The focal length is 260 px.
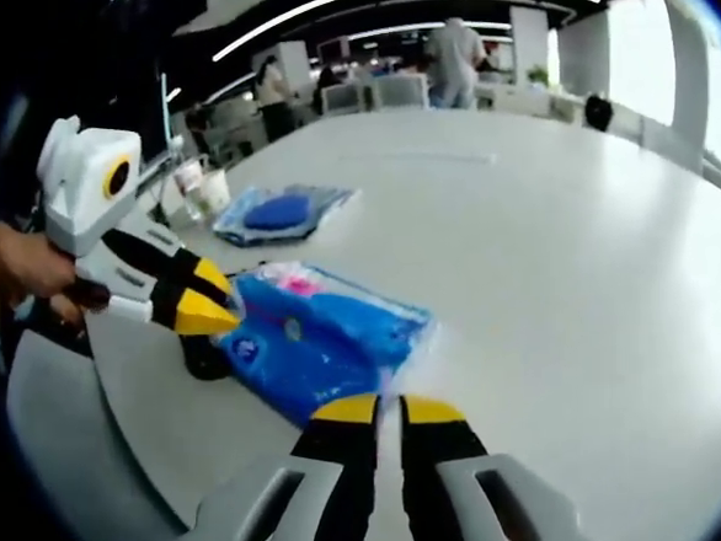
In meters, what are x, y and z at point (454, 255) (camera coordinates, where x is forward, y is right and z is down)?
(0.225, 0.085, -0.014)

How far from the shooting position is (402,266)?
229 millimetres

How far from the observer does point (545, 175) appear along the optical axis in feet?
1.032

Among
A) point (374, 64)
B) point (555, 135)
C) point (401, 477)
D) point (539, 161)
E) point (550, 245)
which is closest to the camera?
point (401, 477)

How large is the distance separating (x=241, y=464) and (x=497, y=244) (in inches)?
11.07

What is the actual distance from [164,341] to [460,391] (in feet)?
0.973

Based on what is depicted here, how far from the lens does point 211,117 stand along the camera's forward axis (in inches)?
152.99

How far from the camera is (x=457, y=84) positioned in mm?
1923

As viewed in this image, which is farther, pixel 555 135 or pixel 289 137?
pixel 289 137

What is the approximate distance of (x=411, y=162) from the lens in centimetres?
41.0

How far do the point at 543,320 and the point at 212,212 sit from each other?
466 mm

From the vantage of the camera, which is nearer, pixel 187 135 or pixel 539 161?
pixel 539 161

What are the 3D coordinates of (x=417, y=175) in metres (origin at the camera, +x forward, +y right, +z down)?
(0.368, 0.084, -0.144)

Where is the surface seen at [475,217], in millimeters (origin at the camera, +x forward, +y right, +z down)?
(263, 125, -60)

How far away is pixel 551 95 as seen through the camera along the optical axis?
1.861 meters

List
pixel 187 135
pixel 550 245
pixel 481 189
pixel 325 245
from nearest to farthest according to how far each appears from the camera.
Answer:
pixel 550 245, pixel 325 245, pixel 481 189, pixel 187 135

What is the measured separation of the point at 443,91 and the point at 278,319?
2670mm

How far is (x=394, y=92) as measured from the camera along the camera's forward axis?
6.122 ft

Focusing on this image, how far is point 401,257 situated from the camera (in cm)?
23.7

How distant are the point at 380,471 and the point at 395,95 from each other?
2426mm

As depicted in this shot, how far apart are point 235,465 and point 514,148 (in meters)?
0.616

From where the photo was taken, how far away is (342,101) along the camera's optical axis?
7.852ft

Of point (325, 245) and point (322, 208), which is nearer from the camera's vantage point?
point (325, 245)
